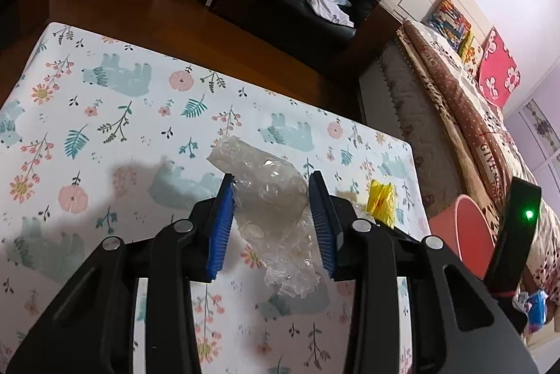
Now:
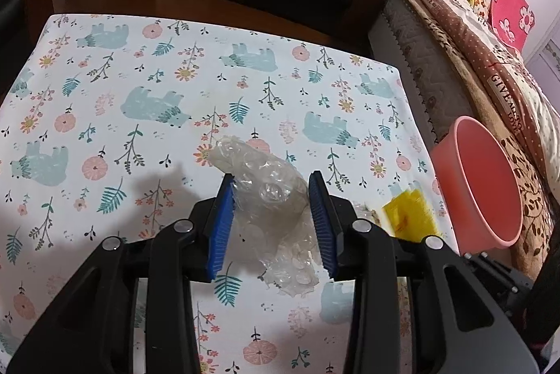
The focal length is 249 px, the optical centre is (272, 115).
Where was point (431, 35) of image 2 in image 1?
[426, 95]
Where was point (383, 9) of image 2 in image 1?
[379, 56]
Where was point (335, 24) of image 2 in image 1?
[329, 63]
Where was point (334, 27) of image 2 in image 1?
[327, 67]
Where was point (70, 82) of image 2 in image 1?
[75, 137]
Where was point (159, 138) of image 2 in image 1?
hidden
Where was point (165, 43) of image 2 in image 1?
[196, 100]
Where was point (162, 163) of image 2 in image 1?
hidden
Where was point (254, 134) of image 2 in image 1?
hidden
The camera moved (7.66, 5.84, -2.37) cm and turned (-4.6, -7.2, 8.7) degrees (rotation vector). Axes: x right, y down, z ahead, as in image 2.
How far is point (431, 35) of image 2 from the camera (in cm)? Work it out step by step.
Same point in image 1: (426, 95)
Lens distortion: too large to triangulate
Estimated depth ~ 74.1 cm
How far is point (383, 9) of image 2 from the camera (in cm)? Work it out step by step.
Same point in image 1: (379, 56)
Lens distortion: too large to triangulate
Estimated depth ~ 117.9 cm
